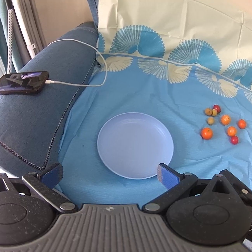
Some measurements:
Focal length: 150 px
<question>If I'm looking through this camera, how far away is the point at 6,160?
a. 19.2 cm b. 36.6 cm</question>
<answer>a. 19.2 cm</answer>
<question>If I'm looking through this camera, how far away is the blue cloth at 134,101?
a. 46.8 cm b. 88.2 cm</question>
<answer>a. 46.8 cm</answer>
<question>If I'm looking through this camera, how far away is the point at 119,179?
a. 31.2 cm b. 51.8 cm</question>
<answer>a. 31.2 cm</answer>
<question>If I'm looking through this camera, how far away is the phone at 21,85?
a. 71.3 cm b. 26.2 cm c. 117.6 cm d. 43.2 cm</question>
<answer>b. 26.2 cm</answer>
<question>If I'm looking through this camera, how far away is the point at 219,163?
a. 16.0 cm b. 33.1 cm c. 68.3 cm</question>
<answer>b. 33.1 cm</answer>
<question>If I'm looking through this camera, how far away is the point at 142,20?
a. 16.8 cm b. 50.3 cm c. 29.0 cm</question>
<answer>b. 50.3 cm</answer>
